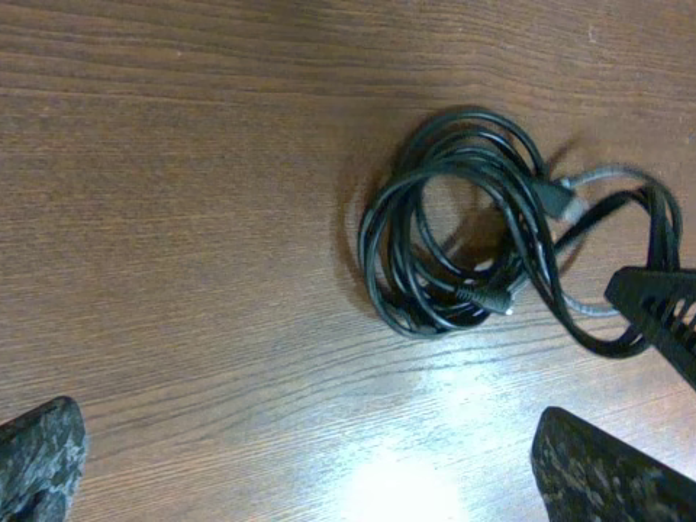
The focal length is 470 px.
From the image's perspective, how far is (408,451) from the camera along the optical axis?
1.017ft

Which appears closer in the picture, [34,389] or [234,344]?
[34,389]

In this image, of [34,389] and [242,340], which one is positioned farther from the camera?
[242,340]

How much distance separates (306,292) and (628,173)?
0.900 feet

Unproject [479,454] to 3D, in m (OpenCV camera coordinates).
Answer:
(0.093, 0.138, 0.340)

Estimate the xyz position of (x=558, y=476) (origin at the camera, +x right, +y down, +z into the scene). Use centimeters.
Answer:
(3.9, 4.0, 9.0)

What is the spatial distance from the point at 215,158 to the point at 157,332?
90mm

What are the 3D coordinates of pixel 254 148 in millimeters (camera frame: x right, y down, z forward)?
(-47, -57, 235)

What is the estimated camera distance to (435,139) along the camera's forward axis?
282 mm

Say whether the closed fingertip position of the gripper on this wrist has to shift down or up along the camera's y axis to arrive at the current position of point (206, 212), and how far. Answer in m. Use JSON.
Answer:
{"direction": "up", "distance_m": 0.058}

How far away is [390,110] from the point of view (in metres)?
0.268

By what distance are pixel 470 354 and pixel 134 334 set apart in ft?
0.699

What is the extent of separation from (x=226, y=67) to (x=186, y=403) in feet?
0.555

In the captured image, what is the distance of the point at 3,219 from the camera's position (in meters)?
0.189

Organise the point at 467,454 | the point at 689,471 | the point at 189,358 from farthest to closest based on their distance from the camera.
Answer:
the point at 689,471
the point at 467,454
the point at 189,358

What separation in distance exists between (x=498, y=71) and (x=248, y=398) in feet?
0.811

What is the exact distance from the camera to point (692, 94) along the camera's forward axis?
15.50 inches

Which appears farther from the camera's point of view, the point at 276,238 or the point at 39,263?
the point at 276,238

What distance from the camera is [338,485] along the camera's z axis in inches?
11.34

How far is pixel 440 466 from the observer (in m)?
0.325

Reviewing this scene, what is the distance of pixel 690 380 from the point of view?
19.9 cm

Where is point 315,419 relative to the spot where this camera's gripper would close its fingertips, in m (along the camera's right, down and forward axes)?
(-0.012, 0.059, 0.179)

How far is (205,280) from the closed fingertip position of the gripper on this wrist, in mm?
154

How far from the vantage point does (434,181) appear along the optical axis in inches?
11.37

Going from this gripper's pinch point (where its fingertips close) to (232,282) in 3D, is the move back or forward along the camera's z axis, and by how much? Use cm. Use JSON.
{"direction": "forward", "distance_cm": 14.5}

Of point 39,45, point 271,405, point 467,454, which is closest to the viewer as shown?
point 39,45

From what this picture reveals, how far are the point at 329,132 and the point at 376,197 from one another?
43 mm
